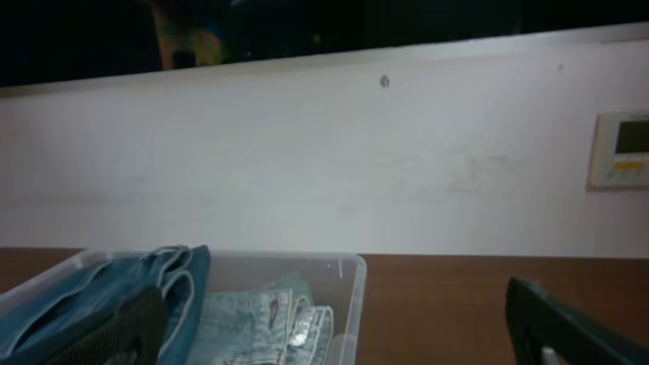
Query: Depth to pixel 255,276, please.
Result: 16.5 inches
Query: Along the viewing direction, how far away is pixel 472,60?
Result: 21.2 inches
Query: How far back from the lens is pixel 269,100?
Result: 24.3 inches
Query: Now find how far pixel 331,269 is from pixel 344,290.
Result: 1.1 inches
Query: Distance of pixel 472,60 relative to pixel 255,276?
Result: 18.8 inches
Query: Compared to pixel 231,264, how much farther from the lens is pixel 521,166?
Result: 5.7 inches
